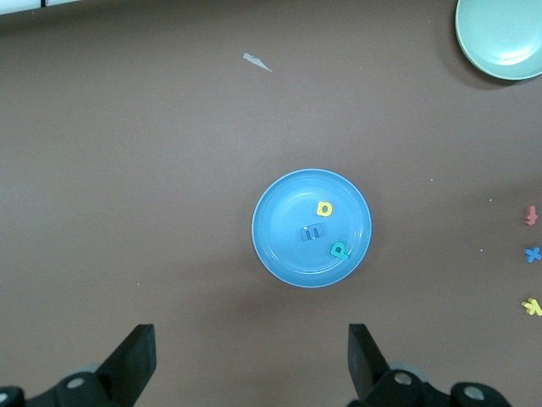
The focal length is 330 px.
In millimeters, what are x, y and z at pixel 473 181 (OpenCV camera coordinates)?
(347, -44, 565)

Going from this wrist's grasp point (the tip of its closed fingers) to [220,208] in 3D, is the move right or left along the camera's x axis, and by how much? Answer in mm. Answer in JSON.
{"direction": "left", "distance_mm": 80}

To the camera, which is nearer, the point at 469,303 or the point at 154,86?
the point at 154,86

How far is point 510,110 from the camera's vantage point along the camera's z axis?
558mm

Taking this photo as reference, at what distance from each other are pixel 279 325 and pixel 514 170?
0.49 metres

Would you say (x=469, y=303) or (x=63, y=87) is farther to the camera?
(x=469, y=303)

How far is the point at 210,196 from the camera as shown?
559 millimetres

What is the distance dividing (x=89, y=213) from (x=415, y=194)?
1.841ft

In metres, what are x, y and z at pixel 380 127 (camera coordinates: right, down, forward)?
(0.182, -0.135, 0.556)

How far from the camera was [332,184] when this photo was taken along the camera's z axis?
0.55m

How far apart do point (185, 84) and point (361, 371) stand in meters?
0.53

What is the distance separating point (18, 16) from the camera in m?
0.53

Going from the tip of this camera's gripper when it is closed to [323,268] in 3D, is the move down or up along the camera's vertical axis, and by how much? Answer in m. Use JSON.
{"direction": "down", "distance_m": 0.041}

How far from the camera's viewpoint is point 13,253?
0.56m

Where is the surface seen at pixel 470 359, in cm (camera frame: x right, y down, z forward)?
(35.5, 27.4, 58.7)

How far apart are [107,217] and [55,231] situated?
0.305 feet

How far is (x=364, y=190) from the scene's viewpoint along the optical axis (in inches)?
22.15

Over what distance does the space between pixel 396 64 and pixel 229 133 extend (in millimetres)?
304

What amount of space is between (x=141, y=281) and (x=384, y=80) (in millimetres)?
539

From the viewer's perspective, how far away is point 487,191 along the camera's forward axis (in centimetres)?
56.6

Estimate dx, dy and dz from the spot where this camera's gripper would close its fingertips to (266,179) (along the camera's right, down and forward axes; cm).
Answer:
(-0.2, -11.0, 39.5)

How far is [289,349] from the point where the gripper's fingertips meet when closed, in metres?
0.46

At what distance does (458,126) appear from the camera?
1.831ft

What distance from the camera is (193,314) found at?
1.880ft
